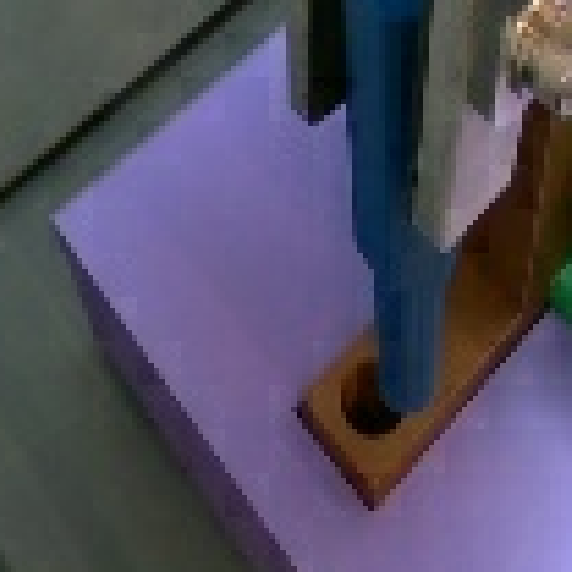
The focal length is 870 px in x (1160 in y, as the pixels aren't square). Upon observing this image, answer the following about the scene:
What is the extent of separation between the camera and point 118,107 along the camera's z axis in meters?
0.395

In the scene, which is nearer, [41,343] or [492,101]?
[492,101]

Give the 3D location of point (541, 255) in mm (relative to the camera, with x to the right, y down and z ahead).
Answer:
(70, -6, 233)

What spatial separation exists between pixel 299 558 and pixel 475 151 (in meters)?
0.127

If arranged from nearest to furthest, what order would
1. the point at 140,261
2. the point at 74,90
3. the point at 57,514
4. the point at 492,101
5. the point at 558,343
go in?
the point at 492,101
the point at 558,343
the point at 140,261
the point at 57,514
the point at 74,90

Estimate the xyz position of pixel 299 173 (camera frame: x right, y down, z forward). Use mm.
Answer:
(5, -29, 293)

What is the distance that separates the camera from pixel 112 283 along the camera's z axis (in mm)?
279

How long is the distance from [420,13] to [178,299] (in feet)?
0.525

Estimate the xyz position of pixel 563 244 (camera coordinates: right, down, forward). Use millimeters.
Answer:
(79, -9, 241)

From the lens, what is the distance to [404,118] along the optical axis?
14.0 cm

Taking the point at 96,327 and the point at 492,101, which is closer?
the point at 492,101

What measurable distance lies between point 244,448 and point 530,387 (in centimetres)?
8.4

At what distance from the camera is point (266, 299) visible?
0.889 ft

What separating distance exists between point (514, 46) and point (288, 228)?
177mm

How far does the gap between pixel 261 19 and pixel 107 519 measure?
199 mm

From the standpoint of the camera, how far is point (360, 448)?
23.3 centimetres

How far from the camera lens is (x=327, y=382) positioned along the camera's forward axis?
24.4 cm

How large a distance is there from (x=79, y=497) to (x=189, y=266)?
7.8 centimetres

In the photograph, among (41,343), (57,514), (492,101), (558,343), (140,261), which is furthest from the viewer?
(41,343)

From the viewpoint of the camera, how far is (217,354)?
263 mm

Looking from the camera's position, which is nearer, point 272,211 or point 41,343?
point 272,211

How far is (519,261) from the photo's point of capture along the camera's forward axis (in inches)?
9.13

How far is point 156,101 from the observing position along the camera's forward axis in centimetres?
39.4
